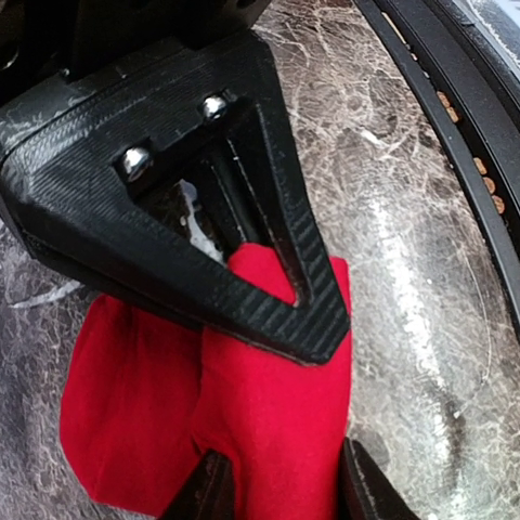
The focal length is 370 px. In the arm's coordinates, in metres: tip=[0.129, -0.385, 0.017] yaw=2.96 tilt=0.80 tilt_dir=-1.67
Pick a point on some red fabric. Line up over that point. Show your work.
Red fabric: at (159, 394)
Where the gripper would land: (285, 455)
Gap right in the image ≈ -0.037 m
Gap up in the image ≈ 0.017 m
Image right, in the arm's axes = (cos(yaw), sin(yaw)) = (cos(2.96), sin(2.96)) = (-0.984, 0.181)
Image up, in the arm's axes = (-sin(yaw), cos(yaw)) = (-0.181, -0.984)
Move = gap right * image right + gap up * image up = -0.037 * (-0.984, 0.181) + 0.017 * (-0.181, -0.984) = (0.033, -0.023) m
New position = tip + move = (0.129, -0.385) + (0.033, -0.023) = (0.162, -0.408) m
Length of the move = sqrt(0.033^2 + (-0.023)^2) = 0.040 m
Lined up to begin with (within 0.02 m)? 0.040 >= 0.02, so no
